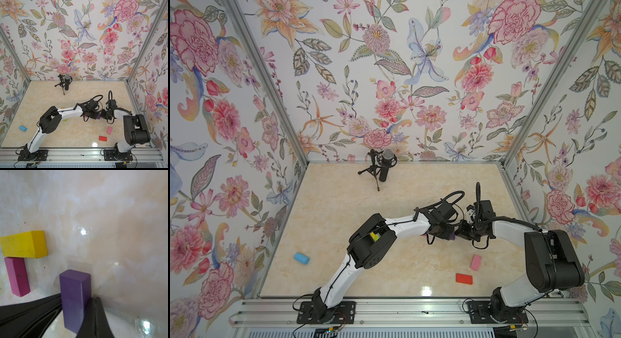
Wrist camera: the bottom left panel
[request] Please report the distance between the lens and the point at (28, 204). Give it in millimetres. Number only.
[reply] 136
[request] Find the difference in distance from the camera, the point at (23, 248) versus the point at (116, 315). Give it in millimetres. Number only.
[reply] 40
[request] Which object, the point at (114, 209) or the point at (43, 230), has more distance to the camera?
[reply] point at (43, 230)
[request] What's the z-distance of the point at (125, 279) from the camera (millimetres)? Number only.
[reply] 79
[request] How far away from the viewer does the point at (147, 221) sit (millimetres)? Number only.
[reply] 61
[request] Find the distance between the point at (116, 315) and the point at (114, 209). Give it in millimetres. Number only.
[reply] 92
[request] Estimate how far the point at (43, 230) lies from the point at (125, 279) in the physical scene. Give it in millimetres. Number only.
[reply] 112
